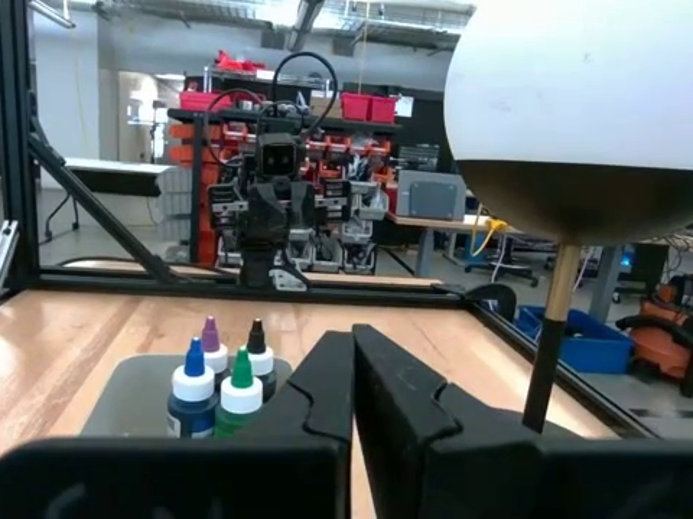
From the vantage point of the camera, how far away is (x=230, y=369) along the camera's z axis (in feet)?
1.132

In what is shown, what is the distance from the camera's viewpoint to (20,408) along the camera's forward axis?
39.5 centimetres

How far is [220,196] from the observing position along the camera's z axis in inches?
22.95

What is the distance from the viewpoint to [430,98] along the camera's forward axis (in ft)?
15.688

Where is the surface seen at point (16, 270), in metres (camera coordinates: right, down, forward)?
(-0.495, 0.016, 0.653)

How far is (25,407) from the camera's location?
39.8cm

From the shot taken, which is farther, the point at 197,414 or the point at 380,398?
the point at 197,414

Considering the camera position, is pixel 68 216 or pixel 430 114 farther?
pixel 430 114

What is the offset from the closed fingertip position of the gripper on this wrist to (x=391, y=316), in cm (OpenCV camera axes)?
(6.8, 7.0, 63.3)

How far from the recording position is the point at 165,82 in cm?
454.0

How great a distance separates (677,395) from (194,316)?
8.732 feet

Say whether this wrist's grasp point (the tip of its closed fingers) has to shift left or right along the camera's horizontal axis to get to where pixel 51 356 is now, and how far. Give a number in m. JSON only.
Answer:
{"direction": "left", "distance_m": 0.330}

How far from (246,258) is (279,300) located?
87mm

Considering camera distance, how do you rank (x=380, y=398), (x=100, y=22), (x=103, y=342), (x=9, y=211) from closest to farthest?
(x=380, y=398) < (x=103, y=342) < (x=9, y=211) < (x=100, y=22)

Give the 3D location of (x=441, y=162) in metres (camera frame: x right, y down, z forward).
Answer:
(0.938, -0.984, 4.822)

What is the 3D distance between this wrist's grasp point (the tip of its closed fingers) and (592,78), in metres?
0.222

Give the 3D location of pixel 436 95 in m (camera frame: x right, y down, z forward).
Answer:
(0.906, -1.675, 4.871)

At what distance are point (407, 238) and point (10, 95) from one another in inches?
93.75

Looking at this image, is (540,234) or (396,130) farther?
(396,130)

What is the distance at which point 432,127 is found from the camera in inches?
188.86

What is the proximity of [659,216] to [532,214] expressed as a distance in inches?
2.62

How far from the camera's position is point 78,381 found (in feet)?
1.481

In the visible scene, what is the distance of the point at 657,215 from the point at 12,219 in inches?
29.84

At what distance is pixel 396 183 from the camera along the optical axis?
2443 millimetres

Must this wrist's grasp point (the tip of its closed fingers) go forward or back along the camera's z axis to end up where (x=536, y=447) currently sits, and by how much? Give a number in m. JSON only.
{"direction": "back", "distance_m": 0.072}

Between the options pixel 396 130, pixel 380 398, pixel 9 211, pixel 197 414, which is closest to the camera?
pixel 380 398

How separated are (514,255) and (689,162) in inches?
162.81
